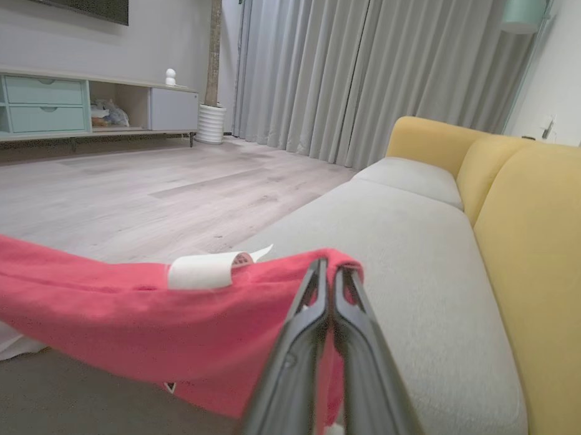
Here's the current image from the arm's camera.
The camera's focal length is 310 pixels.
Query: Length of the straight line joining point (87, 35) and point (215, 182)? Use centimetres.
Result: roughly 132.7 centimetres
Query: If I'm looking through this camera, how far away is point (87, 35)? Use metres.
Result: roughly 2.278 metres
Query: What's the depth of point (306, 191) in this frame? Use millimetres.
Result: roughly 2297 millimetres
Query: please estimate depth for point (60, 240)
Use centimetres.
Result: roughly 119.5 centimetres
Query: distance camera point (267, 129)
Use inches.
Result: roughly 150.7 inches
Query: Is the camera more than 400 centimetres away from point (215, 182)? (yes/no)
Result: no
